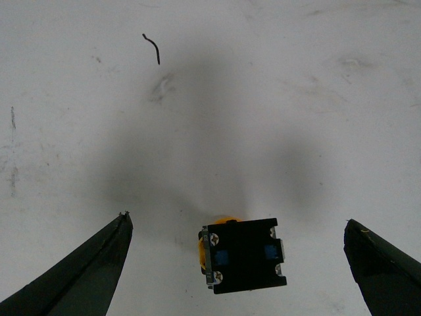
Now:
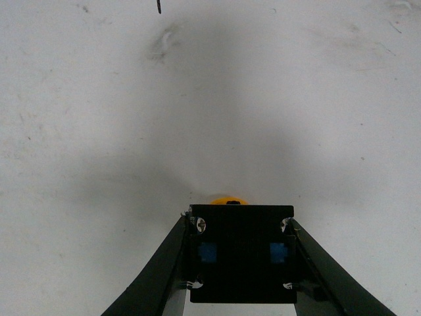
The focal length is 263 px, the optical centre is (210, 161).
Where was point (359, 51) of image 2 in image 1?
[318, 97]
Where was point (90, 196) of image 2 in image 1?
[97, 213]
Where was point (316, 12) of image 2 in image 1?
[284, 66]
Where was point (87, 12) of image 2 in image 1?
[99, 62]
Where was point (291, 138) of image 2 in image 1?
[263, 167]
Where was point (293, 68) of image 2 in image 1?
[265, 110]
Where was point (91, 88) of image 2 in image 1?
[100, 124]
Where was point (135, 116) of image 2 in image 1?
[137, 147]
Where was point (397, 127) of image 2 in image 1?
[348, 158]
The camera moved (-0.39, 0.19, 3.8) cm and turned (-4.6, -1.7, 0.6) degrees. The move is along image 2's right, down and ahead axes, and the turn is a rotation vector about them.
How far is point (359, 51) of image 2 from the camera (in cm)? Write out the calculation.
In image 1: (318, 97)
Lens distortion: small
Without the rotation = (318, 97) rotated by (4.6, 1.7, -0.6) degrees = (329, 72)
Shift in x = 329 - 359 = -30 px
Pixels from centre = 329 - 210 = 119 px
Depth = (focal length * move right - pixels from centre * move ahead) / shift = (263 * (-0.39) - 119 * 3.8) / (-30) = (-102.57 - 452.2) / (-30) = -554.77 / (-30) = 18.5 cm
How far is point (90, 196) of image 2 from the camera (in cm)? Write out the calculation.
In image 1: (97, 213)
Lens distortion: small
Without the rotation = (97, 213) rotated by (4.6, 1.7, -0.6) degrees = (108, 192)
Shift in x = 108 - 90 = 18 px
Pixels from centre = 108 - 210 = -102 px
Depth = (focal length * move right - pixels from centre * move ahead) / shift = (263 * (-0.39) - (-102) * 3.8) / 18 = (-102.57 - (-387.6)) / 18 = 285.03 / 18 = 15.8 cm
